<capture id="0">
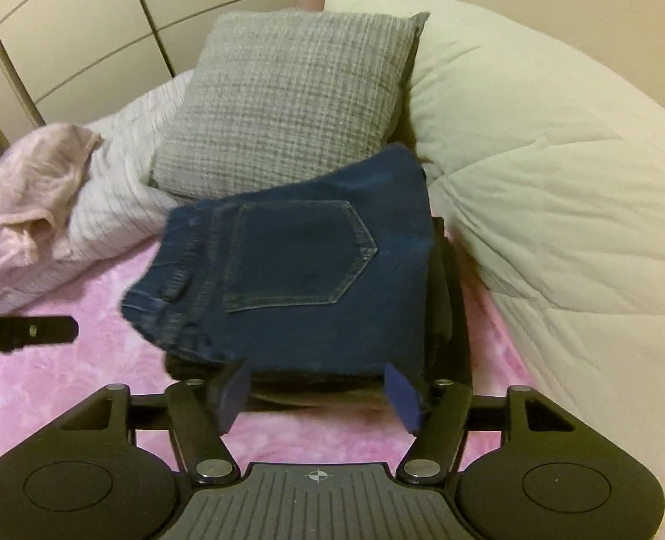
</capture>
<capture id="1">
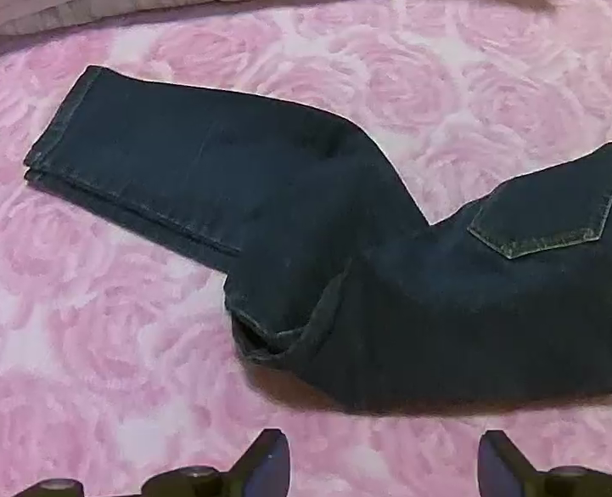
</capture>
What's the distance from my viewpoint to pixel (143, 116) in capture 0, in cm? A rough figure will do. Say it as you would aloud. Eighty-two centimetres.
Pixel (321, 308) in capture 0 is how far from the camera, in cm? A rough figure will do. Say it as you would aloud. Thirty centimetres.
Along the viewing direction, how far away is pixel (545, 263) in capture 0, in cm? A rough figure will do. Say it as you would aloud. Thirty centimetres.
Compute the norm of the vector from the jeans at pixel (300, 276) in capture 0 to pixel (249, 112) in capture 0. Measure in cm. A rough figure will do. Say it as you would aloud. Thirty-two centimetres.
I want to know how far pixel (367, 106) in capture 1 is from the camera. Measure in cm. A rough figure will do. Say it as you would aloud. Sixty-two centimetres.
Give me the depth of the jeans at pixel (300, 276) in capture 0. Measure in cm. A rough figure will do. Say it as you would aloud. Thirty-two centimetres.
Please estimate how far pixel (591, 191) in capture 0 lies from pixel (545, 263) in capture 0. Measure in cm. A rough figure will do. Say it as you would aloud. Nine centimetres.
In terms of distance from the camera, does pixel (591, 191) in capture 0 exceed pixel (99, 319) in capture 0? Nope.
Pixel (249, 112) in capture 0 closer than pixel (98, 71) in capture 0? Yep.
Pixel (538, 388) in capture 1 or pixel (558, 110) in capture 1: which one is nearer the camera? Pixel (538, 388) in capture 1.
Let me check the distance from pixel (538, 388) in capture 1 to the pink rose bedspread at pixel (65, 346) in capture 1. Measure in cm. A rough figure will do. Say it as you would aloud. Thirty-seven centimetres.
